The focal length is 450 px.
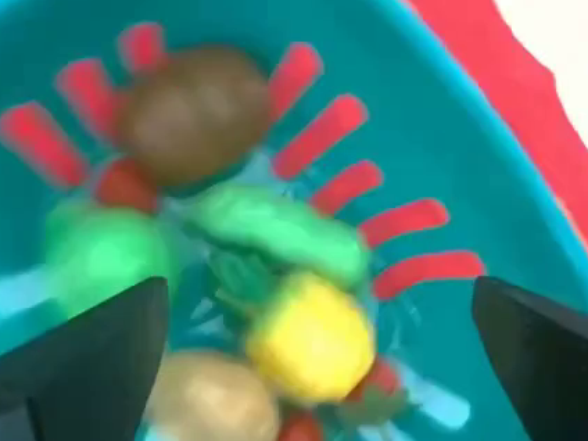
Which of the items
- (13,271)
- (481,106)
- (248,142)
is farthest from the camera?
(248,142)

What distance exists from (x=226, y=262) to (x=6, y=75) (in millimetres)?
103

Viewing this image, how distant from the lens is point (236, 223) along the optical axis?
19.0 cm

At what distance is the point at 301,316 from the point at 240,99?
0.296 feet

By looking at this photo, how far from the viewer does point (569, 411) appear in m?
0.077

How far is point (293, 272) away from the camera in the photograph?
7.49 inches

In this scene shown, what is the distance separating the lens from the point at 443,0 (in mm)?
253

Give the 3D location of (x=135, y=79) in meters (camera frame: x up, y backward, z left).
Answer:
(0.054, -0.173, 0.061)

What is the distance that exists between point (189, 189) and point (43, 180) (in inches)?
2.34

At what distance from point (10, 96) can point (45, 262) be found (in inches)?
2.63

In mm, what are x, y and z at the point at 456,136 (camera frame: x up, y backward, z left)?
(28, -151, -55)

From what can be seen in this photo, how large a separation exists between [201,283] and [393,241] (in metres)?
0.093

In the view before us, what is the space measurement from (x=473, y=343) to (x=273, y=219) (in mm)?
101

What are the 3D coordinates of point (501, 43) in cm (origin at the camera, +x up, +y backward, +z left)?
(10.1, -25.8, -11.9)

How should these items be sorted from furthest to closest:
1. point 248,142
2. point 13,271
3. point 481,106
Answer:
point 248,142
point 13,271
point 481,106

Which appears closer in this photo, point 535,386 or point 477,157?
point 535,386

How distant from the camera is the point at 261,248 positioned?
0.637 feet

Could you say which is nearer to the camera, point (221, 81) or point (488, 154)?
point (488, 154)

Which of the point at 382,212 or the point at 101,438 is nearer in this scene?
the point at 101,438

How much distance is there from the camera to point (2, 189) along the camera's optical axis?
0.166m

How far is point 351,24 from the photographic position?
0.496ft

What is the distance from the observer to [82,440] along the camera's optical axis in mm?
66

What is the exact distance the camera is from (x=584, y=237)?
0.261 m
